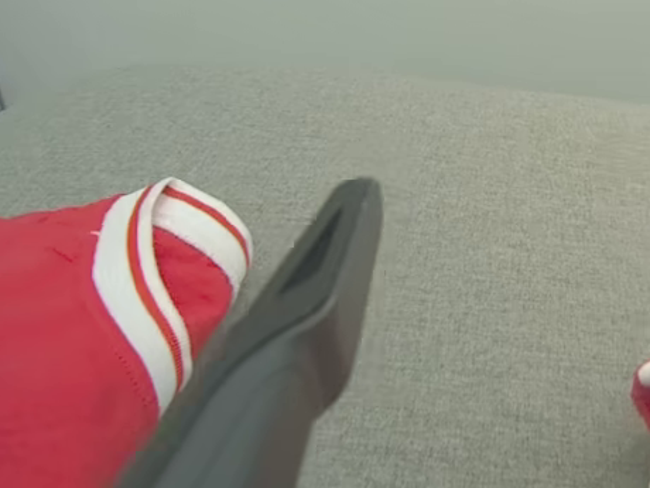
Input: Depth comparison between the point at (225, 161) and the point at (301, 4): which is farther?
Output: The point at (301, 4)
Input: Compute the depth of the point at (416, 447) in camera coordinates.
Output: 22cm
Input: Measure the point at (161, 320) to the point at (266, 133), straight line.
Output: 18cm
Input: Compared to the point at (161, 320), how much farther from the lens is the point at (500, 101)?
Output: 18cm
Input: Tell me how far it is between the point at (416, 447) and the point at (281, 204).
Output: 14cm
